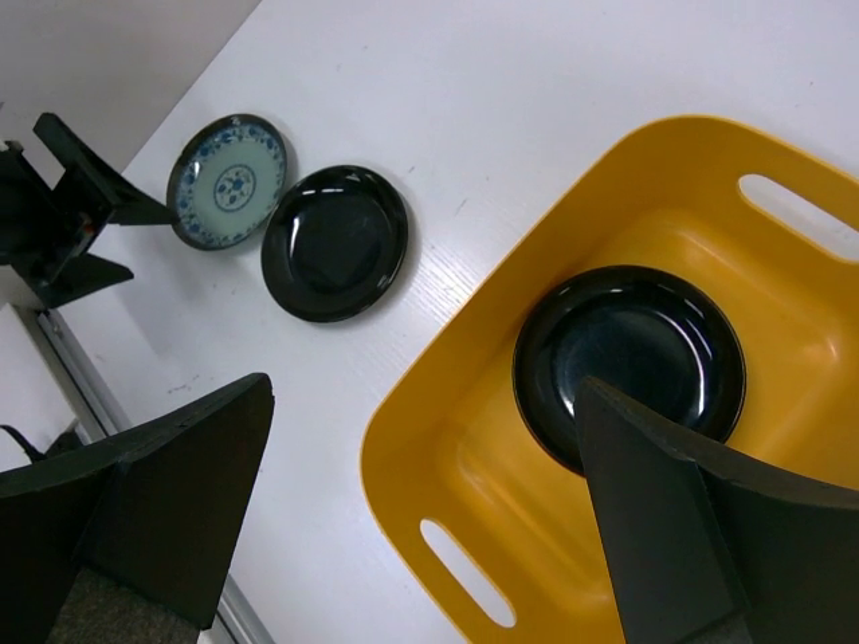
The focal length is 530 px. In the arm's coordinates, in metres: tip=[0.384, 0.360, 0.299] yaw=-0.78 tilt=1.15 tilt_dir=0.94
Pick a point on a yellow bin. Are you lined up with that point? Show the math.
Yellow bin: at (451, 456)
Spot straight below the gripper: (543, 428)
Error right in the picture ≈ -0.076 m
Error up in the picture ≈ -0.019 m
Picture right, in the arm's axes = (cos(yaw), sin(yaw)) = (cos(-0.78), sin(-0.78)) = (0.711, -0.703)
Picture up, in the arm's axes = (-sin(yaw), cos(yaw)) = (0.703, 0.711)
Move = error right * picture right + error up * picture up = -0.076 * (0.711, -0.703) + (-0.019) * (0.703, 0.711) = (-0.067, 0.040) m
Target = tip + move = (0.384, 0.360) + (-0.067, 0.040) = (0.317, 0.400) m
Distance to move = sqrt((-0.067)^2 + 0.040^2) = 0.078 m
Lined up (within 0.02 m)? 0.078 >= 0.02, so no
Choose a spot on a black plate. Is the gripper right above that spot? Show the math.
Black plate: at (634, 328)
Spot straight below the gripper: (543, 428)
Error right in the picture ≈ 0.065 m
Error up in the picture ≈ 0.068 m
Picture right, in the arm's axes = (cos(yaw), sin(yaw)) = (cos(-0.78), sin(-0.78)) = (0.711, -0.703)
Picture up, in the arm's axes = (-sin(yaw), cos(yaw)) = (0.703, 0.711)
Move = error right * picture right + error up * picture up = 0.065 * (0.711, -0.703) + 0.068 * (0.703, 0.711) = (0.094, 0.003) m
Target = tip + move = (0.384, 0.360) + (0.094, 0.003) = (0.478, 0.363) m
Distance to move = sqrt(0.094^2 + 0.003^2) = 0.094 m
Lined up (within 0.02 m)? 0.094 >= 0.02, so no
